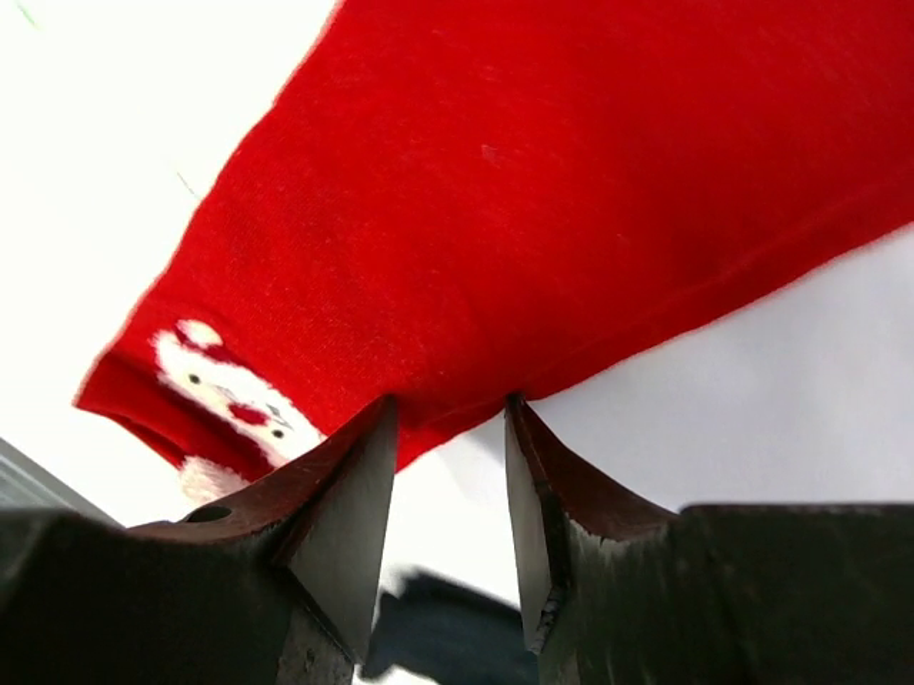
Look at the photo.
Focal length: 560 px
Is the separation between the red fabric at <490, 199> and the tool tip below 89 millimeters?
Yes

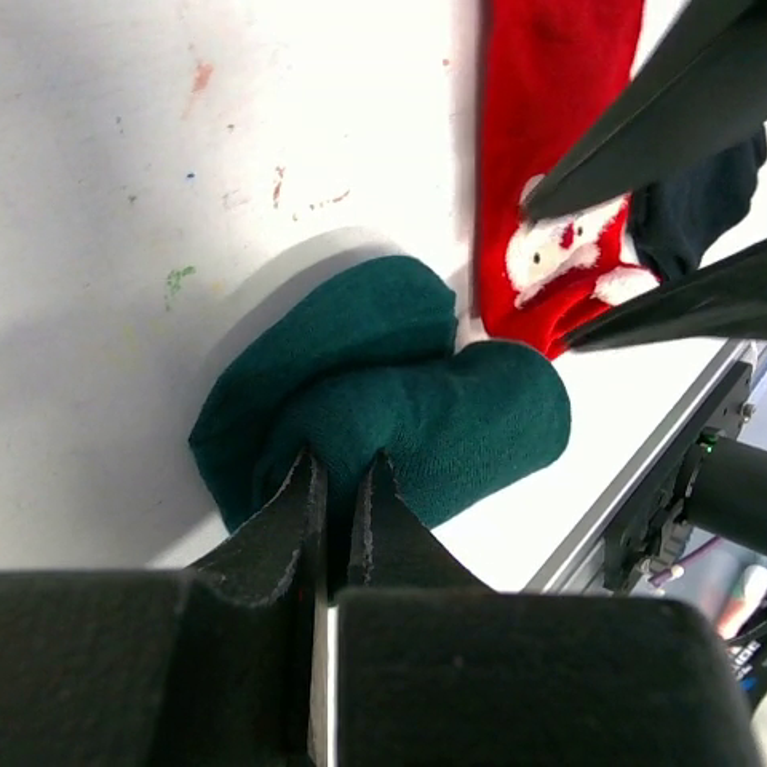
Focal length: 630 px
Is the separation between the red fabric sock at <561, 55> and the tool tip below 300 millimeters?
Yes

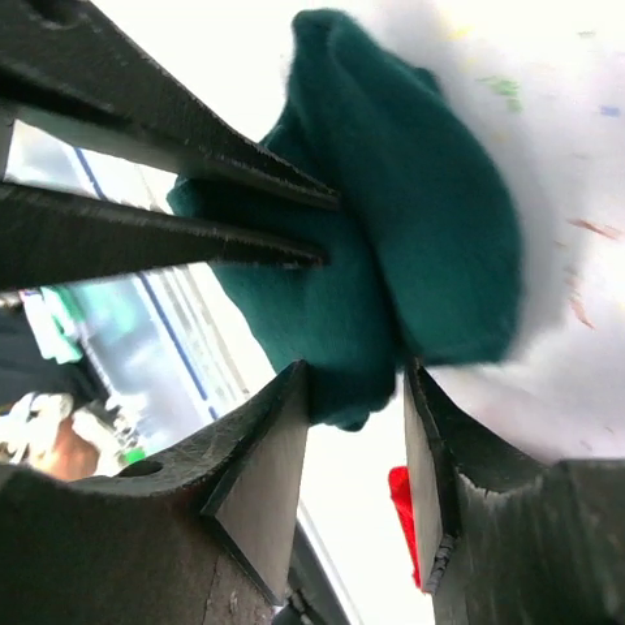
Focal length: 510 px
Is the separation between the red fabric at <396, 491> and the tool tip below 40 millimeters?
No

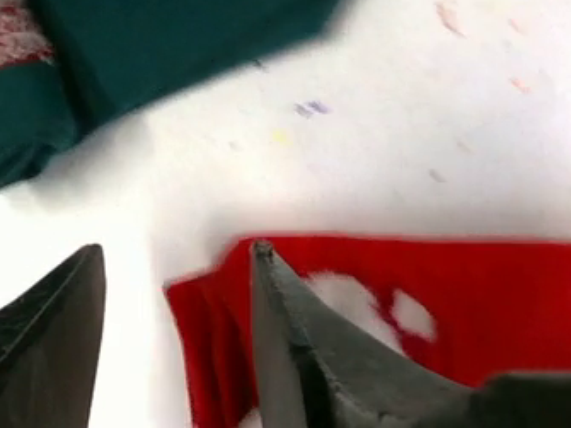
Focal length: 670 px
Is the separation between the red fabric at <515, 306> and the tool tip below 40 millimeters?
No

